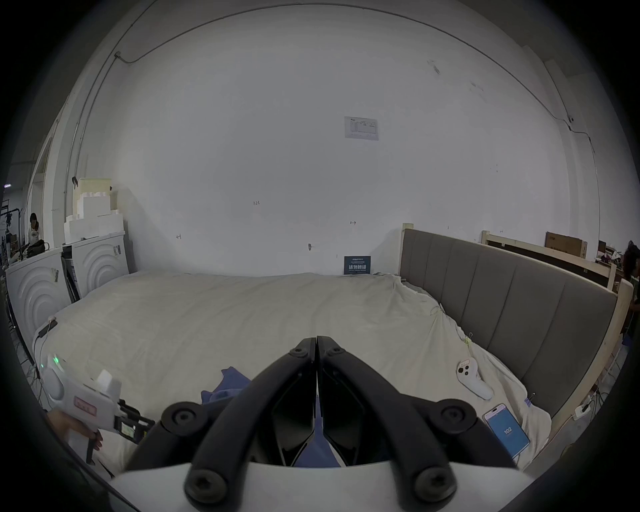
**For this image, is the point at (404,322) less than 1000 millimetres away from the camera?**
Yes

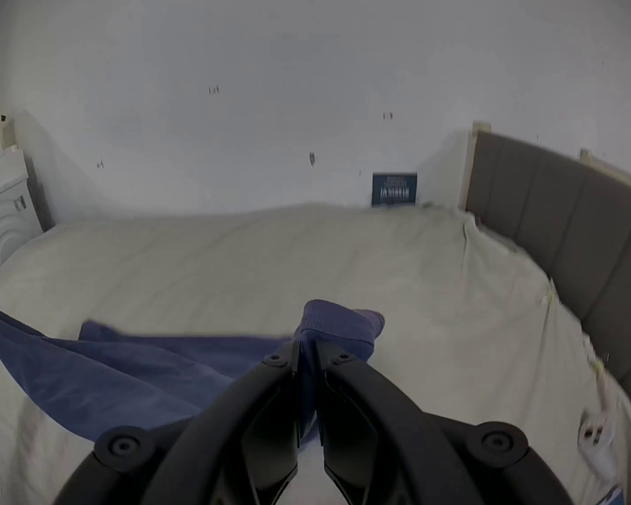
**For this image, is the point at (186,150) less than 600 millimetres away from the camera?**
No

